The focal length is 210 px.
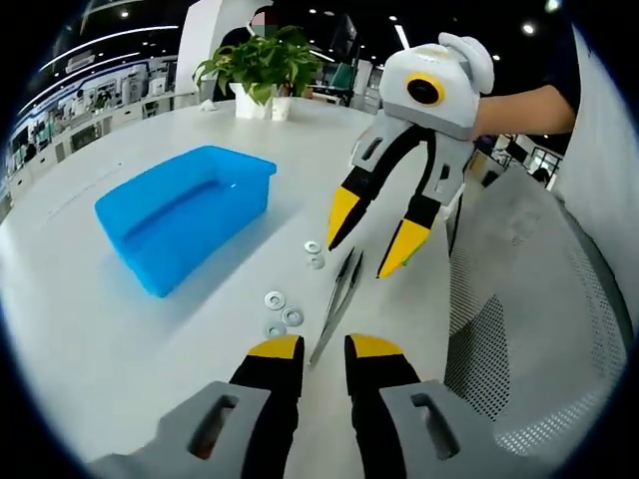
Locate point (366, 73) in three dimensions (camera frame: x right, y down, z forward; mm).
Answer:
(1240, -4744, 4494)

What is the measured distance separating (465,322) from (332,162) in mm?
342

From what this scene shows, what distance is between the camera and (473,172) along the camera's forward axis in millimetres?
3794

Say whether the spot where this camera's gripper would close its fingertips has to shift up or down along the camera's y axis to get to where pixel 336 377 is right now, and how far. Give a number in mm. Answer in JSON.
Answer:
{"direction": "down", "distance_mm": 31}

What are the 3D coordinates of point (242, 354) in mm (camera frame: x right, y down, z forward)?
(-52, 74, 115)

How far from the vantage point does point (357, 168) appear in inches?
6.21

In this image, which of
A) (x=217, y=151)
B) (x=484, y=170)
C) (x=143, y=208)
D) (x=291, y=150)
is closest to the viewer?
(x=143, y=208)

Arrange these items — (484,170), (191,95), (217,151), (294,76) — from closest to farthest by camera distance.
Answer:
(217,151), (294,76), (191,95), (484,170)

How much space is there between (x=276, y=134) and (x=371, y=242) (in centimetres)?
40.0

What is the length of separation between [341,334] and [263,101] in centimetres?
61.5

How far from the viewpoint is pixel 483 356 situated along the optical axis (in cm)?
12.7

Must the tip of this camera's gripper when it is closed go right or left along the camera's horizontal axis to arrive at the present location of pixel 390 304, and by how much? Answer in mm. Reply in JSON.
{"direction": "right", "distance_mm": 54}

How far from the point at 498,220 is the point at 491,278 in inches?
3.93

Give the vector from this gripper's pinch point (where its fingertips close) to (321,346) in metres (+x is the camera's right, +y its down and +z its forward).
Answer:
(-0.004, 0.014, 0.016)

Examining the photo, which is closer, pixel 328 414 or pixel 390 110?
pixel 328 414

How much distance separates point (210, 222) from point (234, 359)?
0.10 metres

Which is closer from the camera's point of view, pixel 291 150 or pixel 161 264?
pixel 161 264

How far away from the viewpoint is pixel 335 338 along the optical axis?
138mm

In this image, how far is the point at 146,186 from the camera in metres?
0.16

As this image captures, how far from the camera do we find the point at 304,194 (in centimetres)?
27.4

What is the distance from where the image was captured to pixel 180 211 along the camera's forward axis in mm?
198

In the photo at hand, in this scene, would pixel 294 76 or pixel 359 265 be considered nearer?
pixel 359 265

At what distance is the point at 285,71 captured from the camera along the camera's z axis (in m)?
0.47

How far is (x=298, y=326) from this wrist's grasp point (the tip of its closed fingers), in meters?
0.03

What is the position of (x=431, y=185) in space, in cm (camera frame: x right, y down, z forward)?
(7.9, -4.0, 13.5)

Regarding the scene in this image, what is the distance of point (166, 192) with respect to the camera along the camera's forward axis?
0.625ft

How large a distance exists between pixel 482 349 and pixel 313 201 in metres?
0.26
